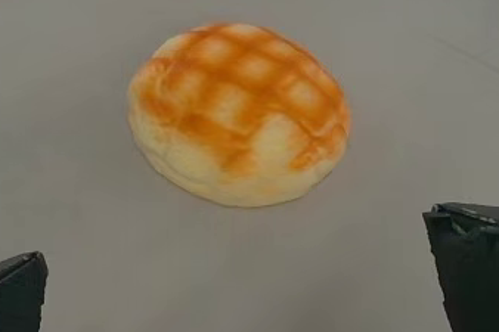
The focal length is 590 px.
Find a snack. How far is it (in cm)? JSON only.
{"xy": [238, 114], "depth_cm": 22.4}
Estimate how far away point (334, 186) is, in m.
0.249
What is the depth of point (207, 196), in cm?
23.2
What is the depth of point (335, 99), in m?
0.248
